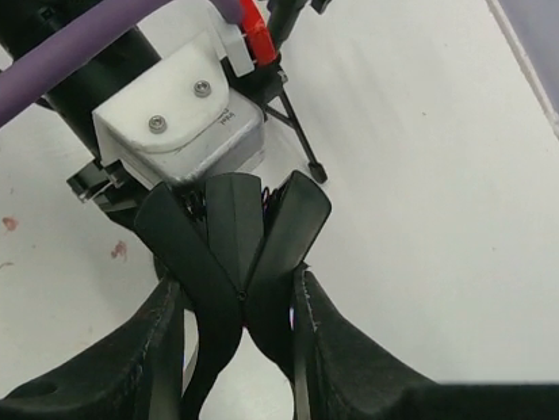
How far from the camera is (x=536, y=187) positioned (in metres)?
0.56

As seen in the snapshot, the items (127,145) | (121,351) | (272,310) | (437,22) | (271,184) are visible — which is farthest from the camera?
(437,22)

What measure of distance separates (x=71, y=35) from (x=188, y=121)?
0.184ft

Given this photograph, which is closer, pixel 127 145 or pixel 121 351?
pixel 121 351

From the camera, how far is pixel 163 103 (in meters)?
0.17

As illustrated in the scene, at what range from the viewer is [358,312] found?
19.10 inches

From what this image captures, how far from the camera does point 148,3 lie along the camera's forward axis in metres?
0.13

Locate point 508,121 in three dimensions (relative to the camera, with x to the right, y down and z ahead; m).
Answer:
(0.244, -0.095, 0.573)

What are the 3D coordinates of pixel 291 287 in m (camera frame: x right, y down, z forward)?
(0.003, 0.021, 0.143)

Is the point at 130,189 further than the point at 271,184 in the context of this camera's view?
No

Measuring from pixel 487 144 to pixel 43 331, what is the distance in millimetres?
462

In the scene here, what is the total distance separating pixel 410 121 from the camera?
0.55 m

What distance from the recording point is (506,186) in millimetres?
553

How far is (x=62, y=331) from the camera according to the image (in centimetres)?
42.5

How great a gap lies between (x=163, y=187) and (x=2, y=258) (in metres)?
0.35

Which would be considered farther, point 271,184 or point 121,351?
point 271,184

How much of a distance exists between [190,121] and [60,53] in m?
0.06

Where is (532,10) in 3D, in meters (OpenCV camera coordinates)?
(0.274, -0.217, 0.581)

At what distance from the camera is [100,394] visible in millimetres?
68

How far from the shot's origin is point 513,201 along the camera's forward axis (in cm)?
55.1

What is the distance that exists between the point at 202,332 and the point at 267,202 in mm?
42

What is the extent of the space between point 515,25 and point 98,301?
20.92 inches

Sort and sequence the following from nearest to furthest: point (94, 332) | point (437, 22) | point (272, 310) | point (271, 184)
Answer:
point (272, 310), point (94, 332), point (271, 184), point (437, 22)
